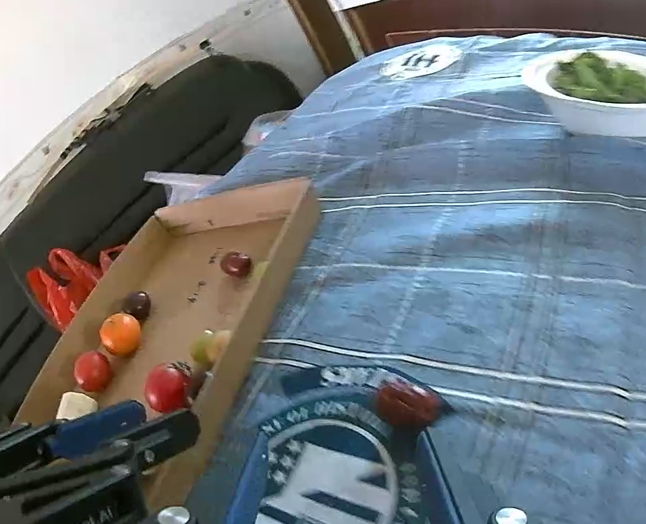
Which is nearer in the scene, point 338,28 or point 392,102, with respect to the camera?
point 392,102

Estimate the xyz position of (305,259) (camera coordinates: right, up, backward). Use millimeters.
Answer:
(-13, 2, -315)

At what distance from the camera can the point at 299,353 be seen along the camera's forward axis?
24.5cm

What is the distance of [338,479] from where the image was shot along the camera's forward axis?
174 mm

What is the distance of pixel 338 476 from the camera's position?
0.573 ft

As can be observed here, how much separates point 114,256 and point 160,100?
0.542m

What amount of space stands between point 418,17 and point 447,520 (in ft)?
3.544

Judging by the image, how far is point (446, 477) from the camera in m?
0.085

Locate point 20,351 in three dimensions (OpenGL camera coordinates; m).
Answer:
(-0.869, -0.211, -0.939)

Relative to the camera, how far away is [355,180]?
0.363m

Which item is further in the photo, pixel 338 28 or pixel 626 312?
pixel 338 28

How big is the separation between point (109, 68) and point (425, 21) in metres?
0.992

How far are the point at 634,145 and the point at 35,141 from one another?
57.84 inches

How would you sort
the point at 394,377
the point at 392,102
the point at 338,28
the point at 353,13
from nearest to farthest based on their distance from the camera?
1. the point at 394,377
2. the point at 392,102
3. the point at 353,13
4. the point at 338,28

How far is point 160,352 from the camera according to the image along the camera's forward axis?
0.298 metres

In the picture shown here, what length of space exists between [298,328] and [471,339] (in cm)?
11.0

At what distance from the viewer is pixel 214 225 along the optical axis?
1.345ft

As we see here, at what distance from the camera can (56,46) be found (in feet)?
3.406

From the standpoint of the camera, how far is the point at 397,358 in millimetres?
212

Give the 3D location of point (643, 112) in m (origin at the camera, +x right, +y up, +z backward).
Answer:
(0.224, 0.121, -0.219)

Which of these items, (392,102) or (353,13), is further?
(353,13)

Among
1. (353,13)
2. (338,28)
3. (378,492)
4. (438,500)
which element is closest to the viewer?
(438,500)

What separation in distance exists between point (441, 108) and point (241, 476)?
1.255 feet
